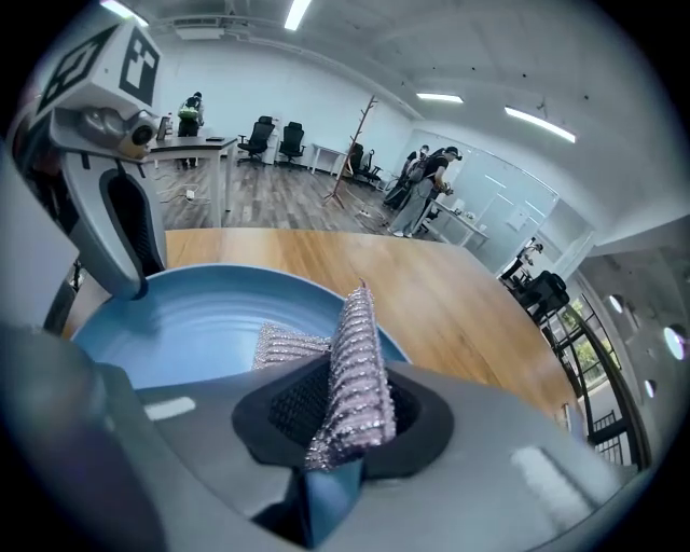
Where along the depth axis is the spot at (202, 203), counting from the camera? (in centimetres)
Approximately 154.4cm.
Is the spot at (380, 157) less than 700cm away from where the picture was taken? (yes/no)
Yes.
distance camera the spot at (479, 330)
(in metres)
Approximately 0.226m.
